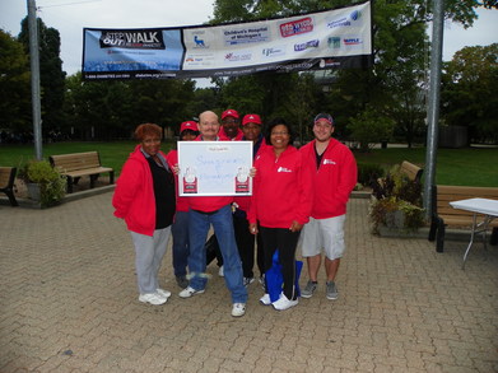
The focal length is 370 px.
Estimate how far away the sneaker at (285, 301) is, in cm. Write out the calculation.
Edge pixels: (271, 304), (298, 300)
Real size parallel to the image plane ≈ 24.3 cm
Size in the image = √((298 − 271)² + (304 − 300)²) = 27 px
Distance from the camera = focal length × real size / size in the image = 370 × 24.3 / 27 = 333.0 cm
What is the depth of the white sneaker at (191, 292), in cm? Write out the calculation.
Edge pixels: (179, 297), (204, 289)
Real size parallel to the image plane ≈ 24.6 cm
Size in the image = √((204 − 179)² + (297 − 289)²) = 26 px
Distance from the camera = focal length × real size / size in the image = 370 × 24.6 / 26 = 350.1 cm
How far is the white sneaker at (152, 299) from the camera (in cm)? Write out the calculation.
Edge pixels: (138, 299), (167, 299)
Real size parallel to the image plane ≈ 26.5 cm
Size in the image = 167 − 138 = 29 px
Distance from the camera = focal length × real size / size in the image = 370 × 26.5 / 29 = 338.1 cm
